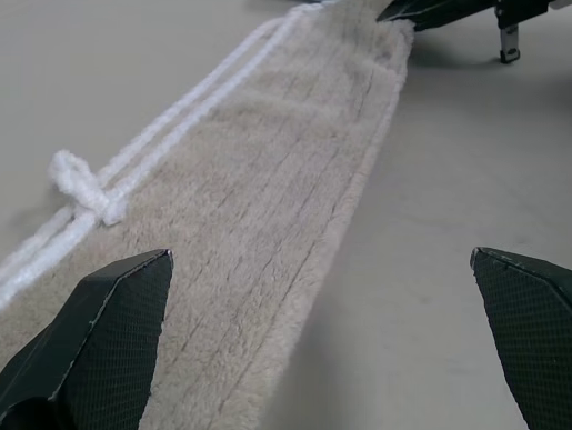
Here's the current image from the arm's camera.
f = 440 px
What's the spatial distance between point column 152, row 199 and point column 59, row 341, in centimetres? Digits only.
11.5
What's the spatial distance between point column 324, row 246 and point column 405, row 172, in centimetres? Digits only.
6.4
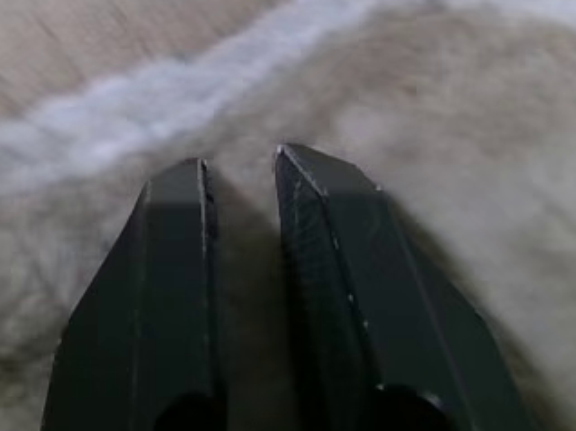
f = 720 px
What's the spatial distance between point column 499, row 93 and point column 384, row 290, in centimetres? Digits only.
4.1
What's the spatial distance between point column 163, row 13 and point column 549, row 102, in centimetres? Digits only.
5.6
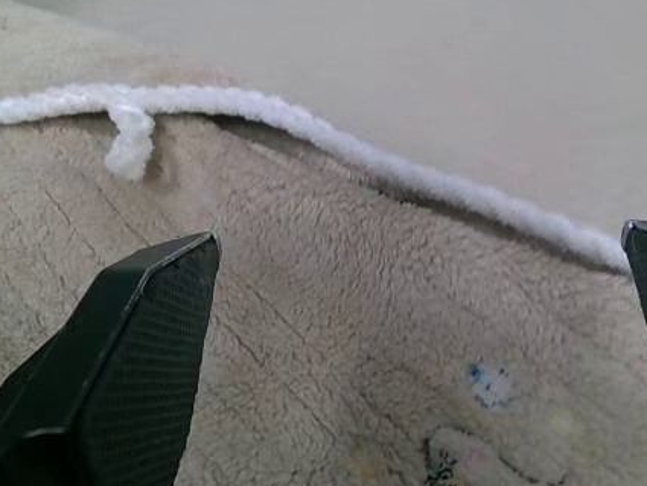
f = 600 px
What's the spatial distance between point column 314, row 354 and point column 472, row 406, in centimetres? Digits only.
3.9
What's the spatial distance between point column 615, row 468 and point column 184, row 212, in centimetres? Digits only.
13.4
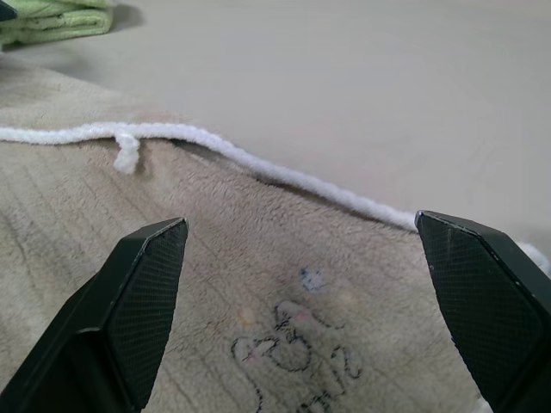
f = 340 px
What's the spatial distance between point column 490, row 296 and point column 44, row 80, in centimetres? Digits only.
37.4
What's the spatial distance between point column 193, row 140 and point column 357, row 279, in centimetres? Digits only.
12.8
